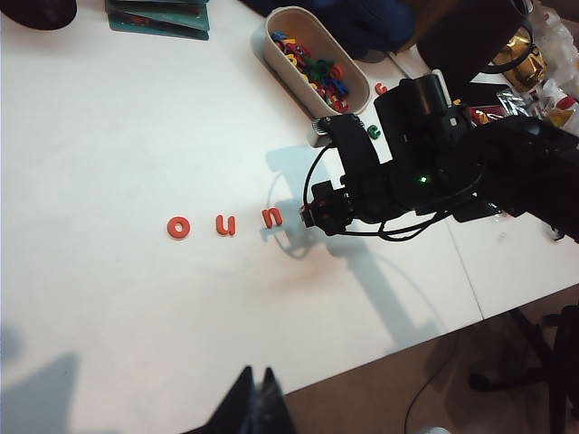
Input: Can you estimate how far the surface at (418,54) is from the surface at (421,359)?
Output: 100.4cm
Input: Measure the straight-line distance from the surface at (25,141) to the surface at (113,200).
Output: 10.2cm
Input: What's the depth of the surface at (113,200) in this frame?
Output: 44.2cm
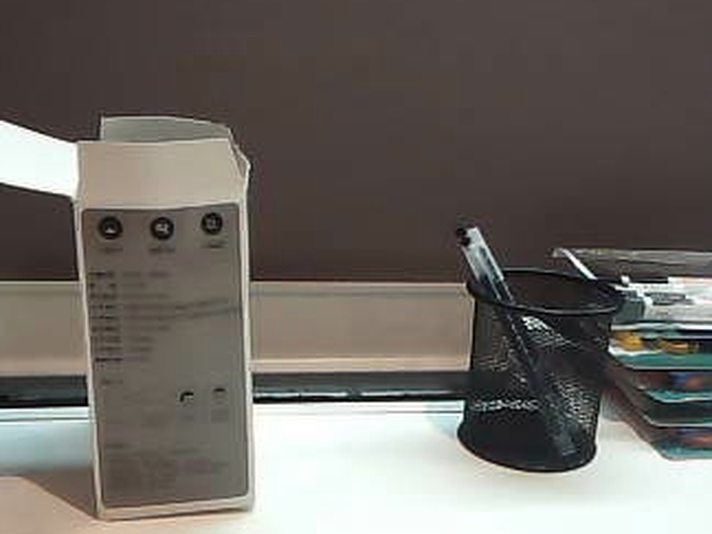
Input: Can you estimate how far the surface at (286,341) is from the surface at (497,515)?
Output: 25.9cm
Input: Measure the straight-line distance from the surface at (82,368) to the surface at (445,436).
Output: 25.9cm
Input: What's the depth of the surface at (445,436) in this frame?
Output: 61.2cm
